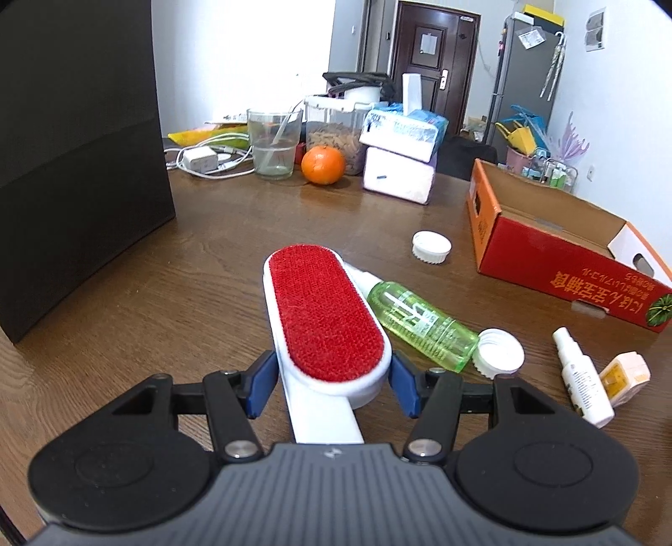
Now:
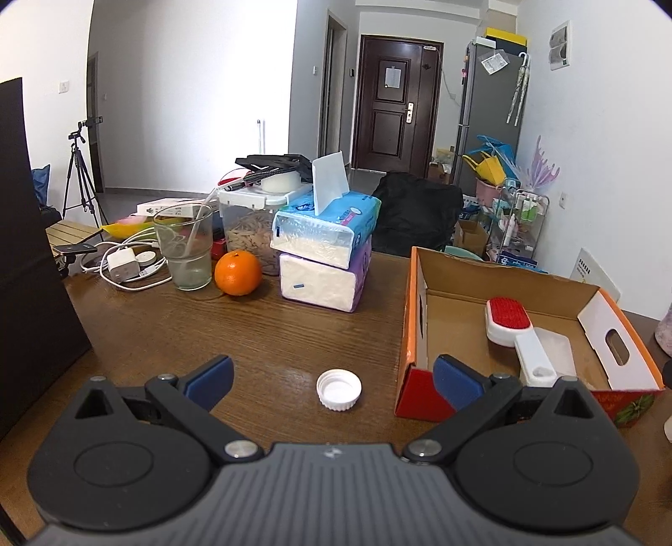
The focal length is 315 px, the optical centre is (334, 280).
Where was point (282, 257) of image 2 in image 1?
[370, 151]
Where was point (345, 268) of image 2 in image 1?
[427, 161]
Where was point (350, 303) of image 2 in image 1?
[426, 195]
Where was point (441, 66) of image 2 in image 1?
[477, 37]
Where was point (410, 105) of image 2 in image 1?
[445, 72]
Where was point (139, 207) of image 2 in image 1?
[214, 114]
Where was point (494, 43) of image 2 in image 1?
[532, 20]
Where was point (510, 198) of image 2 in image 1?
[540, 165]
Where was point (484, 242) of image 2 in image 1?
hidden
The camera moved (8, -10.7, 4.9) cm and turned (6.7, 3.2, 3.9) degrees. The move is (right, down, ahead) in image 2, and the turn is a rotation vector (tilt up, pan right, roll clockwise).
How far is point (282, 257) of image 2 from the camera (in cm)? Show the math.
In image 1: (370, 151)
Lens distortion: too large to triangulate
Depth ≈ 38.2 cm
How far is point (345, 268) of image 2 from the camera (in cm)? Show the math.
In image 1: (427, 161)
Lens distortion: too large to triangulate
Depth ≈ 36.4 cm
